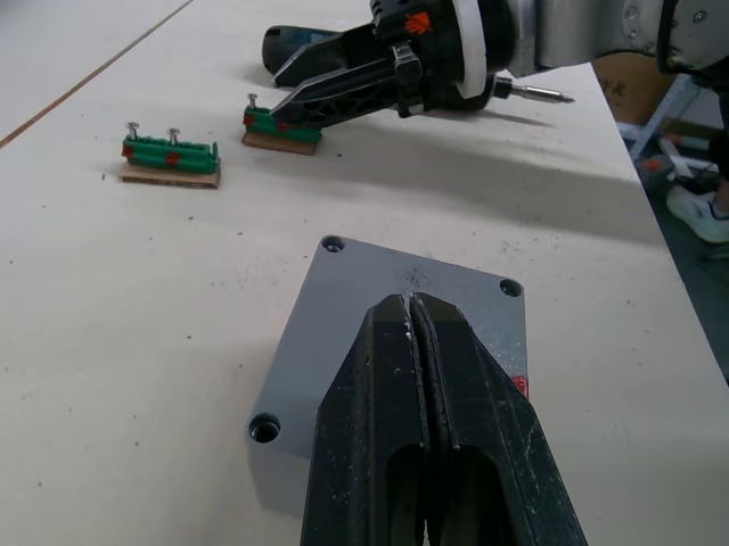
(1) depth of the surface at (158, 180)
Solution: It's about 0.240 meters away.
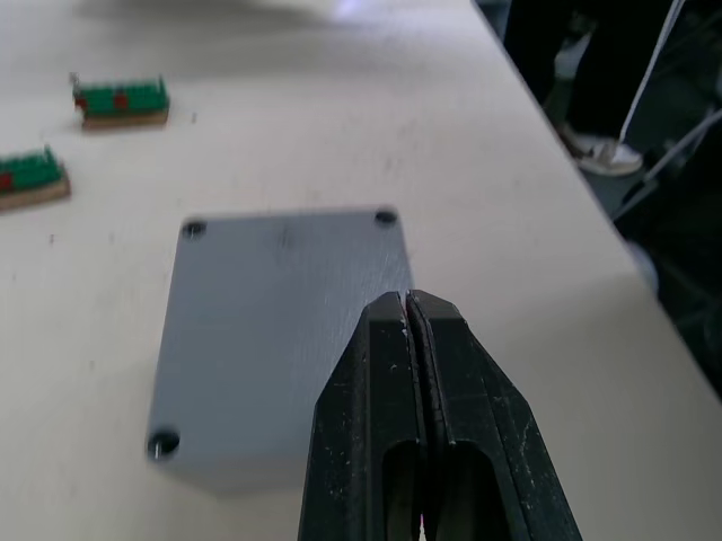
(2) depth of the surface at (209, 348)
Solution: It's about 0.119 meters away.
